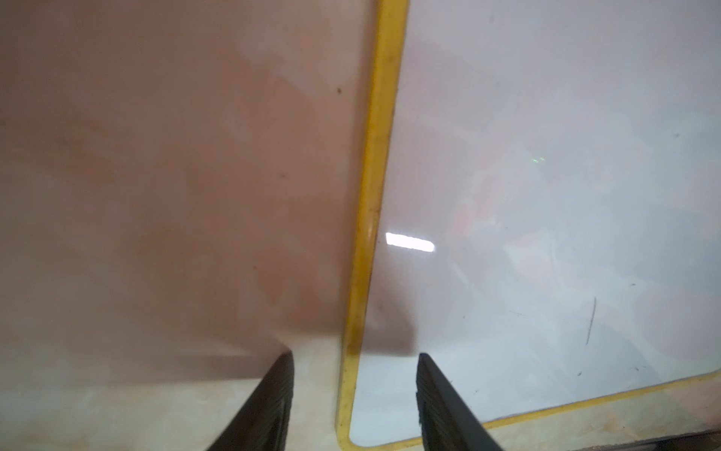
**Question:** What is the fingertip distance to the whiteboard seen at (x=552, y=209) in centimeters? No need to be exact.
**Answer:** 9

